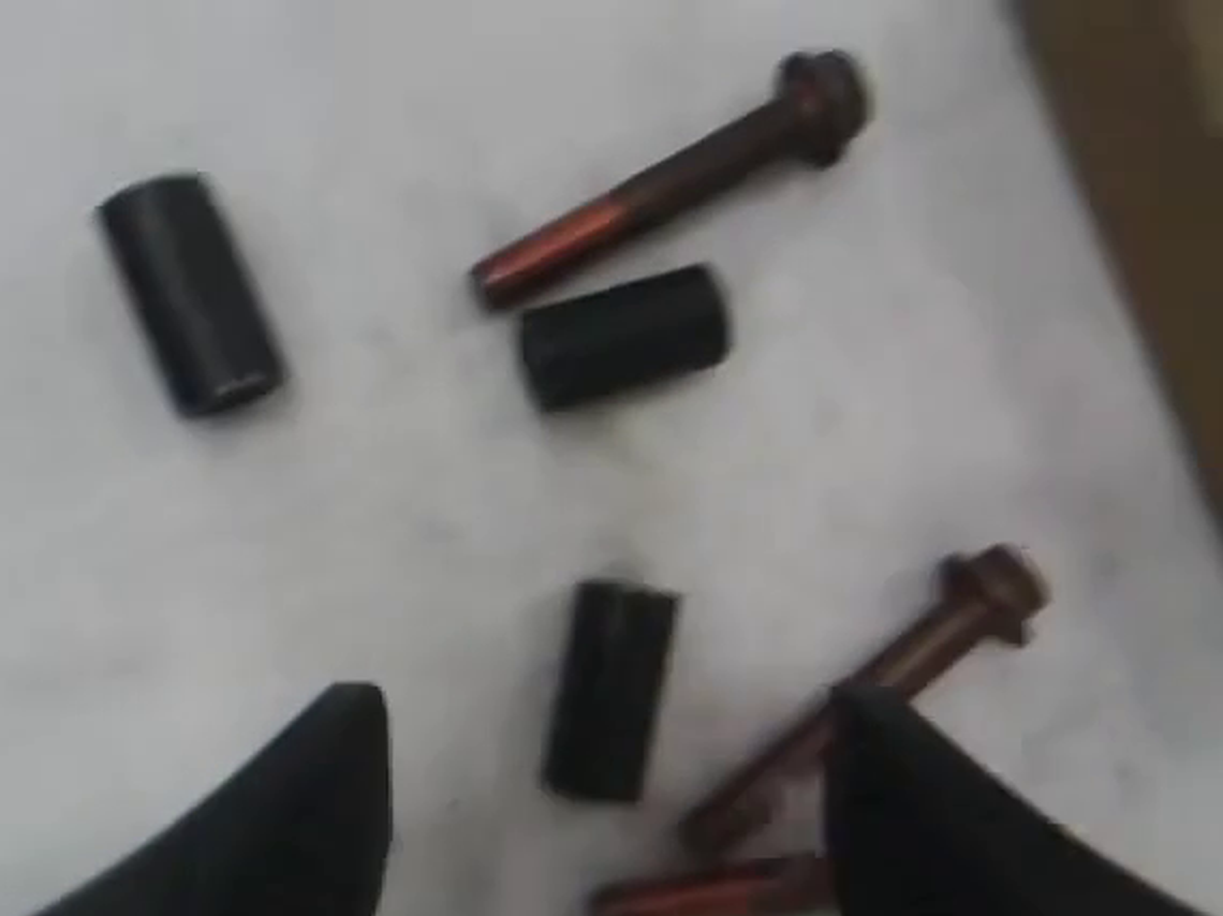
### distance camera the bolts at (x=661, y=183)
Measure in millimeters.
179 millimeters.

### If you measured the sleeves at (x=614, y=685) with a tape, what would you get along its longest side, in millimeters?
36 millimeters.

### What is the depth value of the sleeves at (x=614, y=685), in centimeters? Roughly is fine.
17 centimeters.

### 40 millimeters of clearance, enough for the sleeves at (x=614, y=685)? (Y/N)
Y.

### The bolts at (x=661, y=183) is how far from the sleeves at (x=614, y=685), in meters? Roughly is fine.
0.08 meters.

